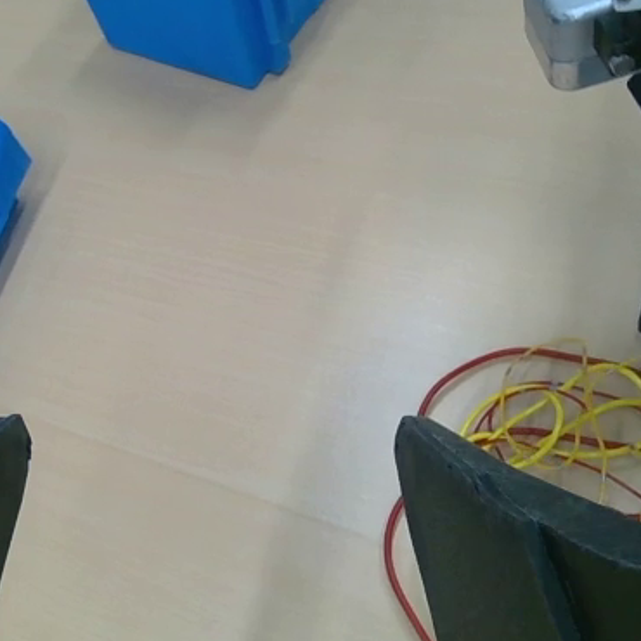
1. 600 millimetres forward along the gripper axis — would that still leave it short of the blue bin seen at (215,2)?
No
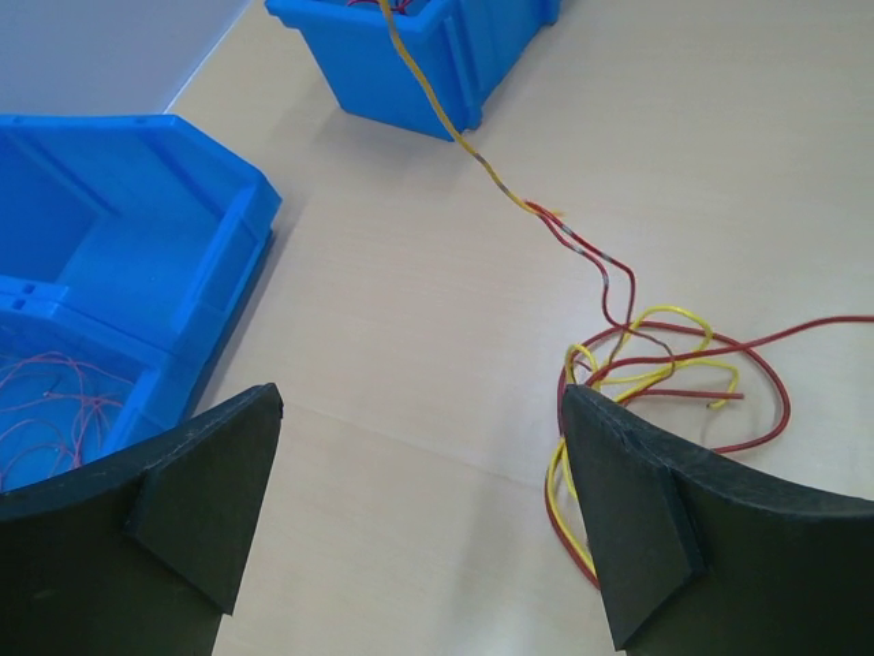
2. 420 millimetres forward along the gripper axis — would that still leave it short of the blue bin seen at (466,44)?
No
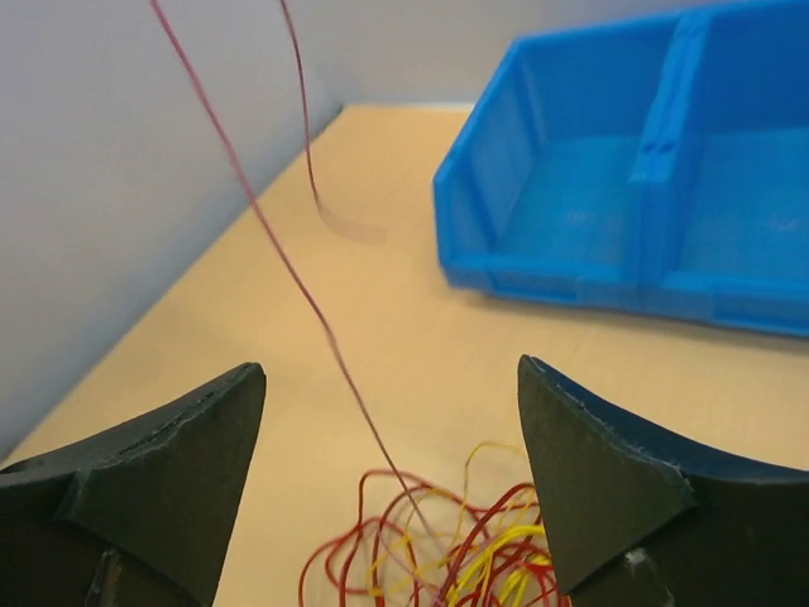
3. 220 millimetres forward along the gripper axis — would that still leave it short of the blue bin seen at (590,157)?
Yes
